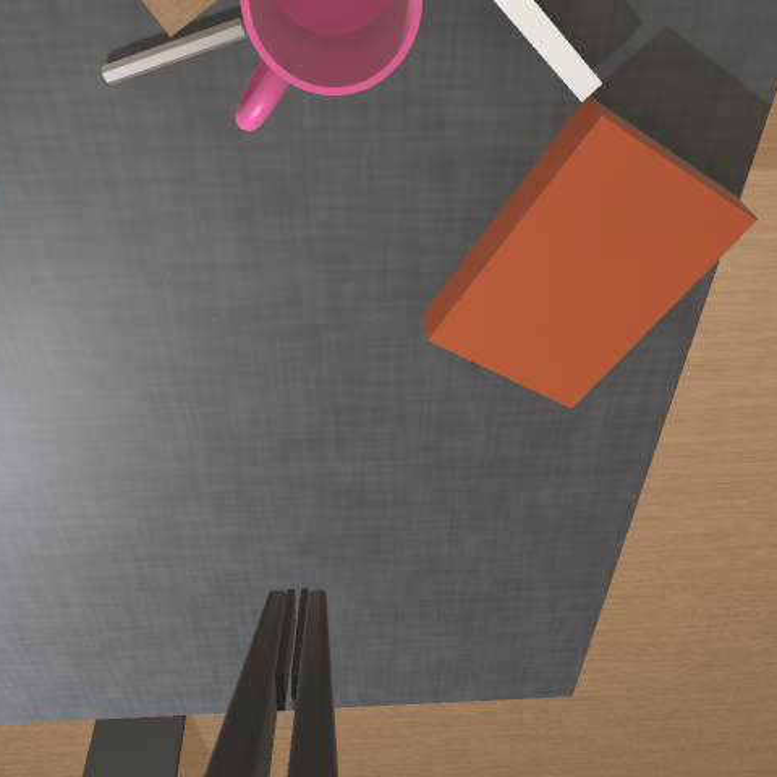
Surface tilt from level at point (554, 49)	0 deg
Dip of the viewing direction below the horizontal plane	50 deg
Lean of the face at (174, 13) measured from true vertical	90 deg
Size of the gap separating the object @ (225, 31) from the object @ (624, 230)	0.16 meters
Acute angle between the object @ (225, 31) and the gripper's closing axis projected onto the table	18 deg
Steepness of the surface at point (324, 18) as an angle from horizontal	0 deg
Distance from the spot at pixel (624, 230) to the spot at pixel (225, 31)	0.22 meters
